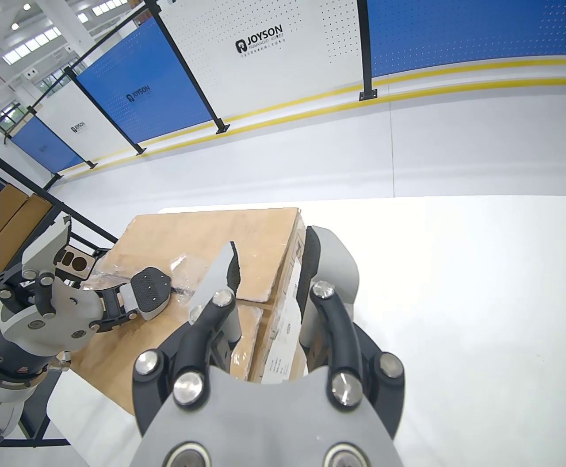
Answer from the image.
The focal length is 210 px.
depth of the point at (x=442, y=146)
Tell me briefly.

Approximately 1.19 metres.

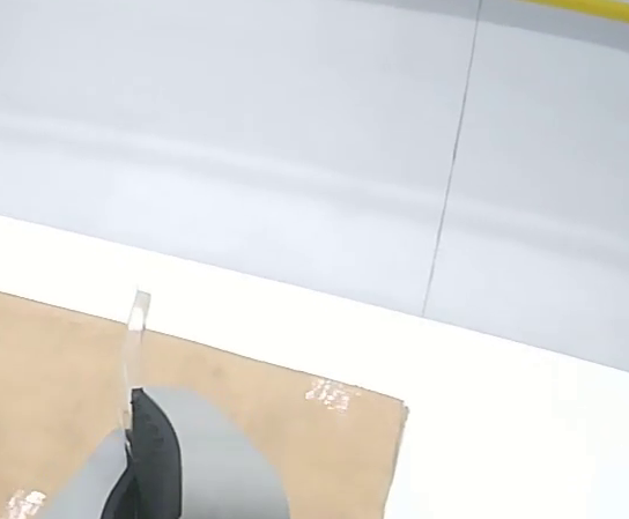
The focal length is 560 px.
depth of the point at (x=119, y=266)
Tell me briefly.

Approximately 0.44 metres.

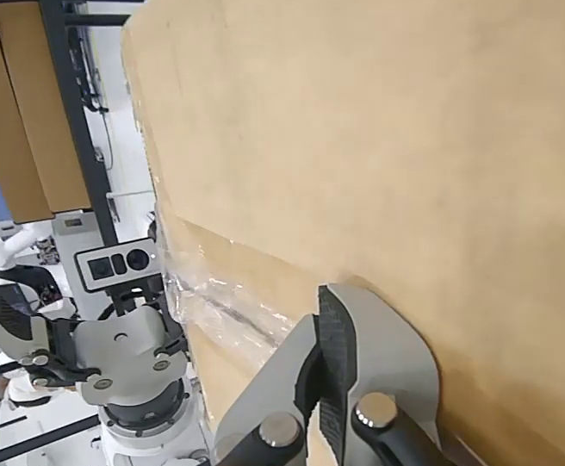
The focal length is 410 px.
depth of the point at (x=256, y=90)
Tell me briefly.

Approximately 0.14 metres.

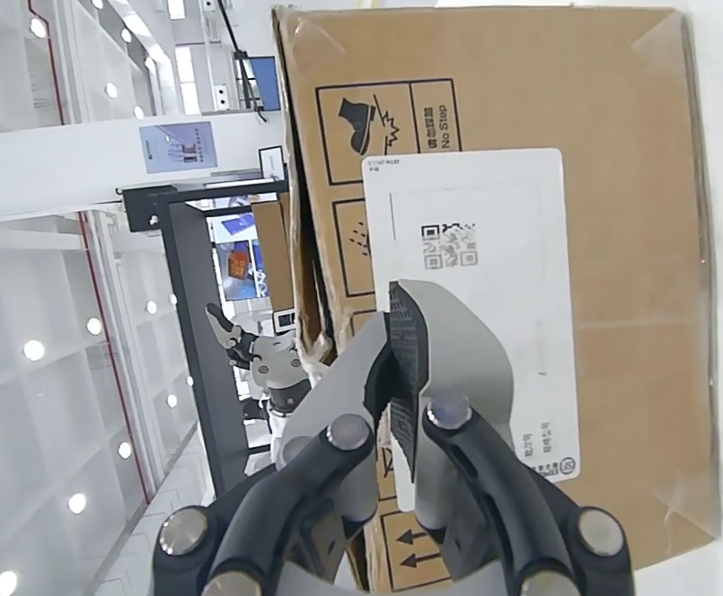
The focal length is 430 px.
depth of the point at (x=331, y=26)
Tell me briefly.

Approximately 0.14 metres.

